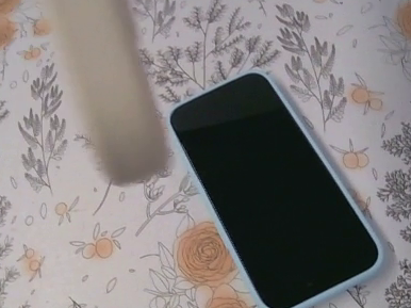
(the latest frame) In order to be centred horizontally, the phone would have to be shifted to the left.
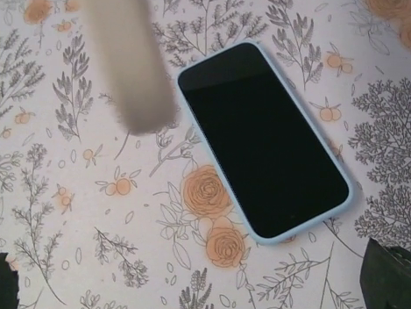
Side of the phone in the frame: right.
